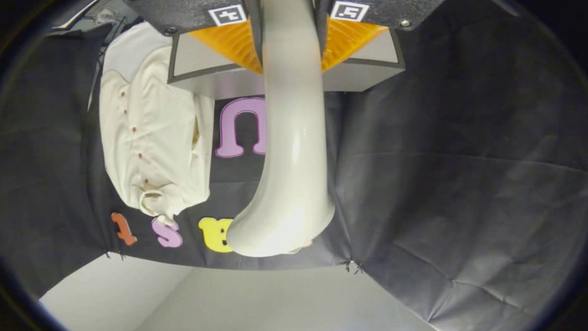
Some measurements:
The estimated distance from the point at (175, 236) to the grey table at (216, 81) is 1026 millimetres.
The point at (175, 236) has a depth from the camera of 991 millimetres.
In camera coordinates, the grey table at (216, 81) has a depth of 419 millimetres.
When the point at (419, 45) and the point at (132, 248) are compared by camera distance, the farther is the point at (132, 248).
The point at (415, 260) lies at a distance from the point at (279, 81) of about 736 millimetres.
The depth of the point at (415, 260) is 543 millimetres.
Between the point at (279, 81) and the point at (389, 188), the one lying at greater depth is the point at (389, 188).
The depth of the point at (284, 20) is 84 millimetres.
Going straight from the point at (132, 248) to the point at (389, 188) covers 1603 millimetres.
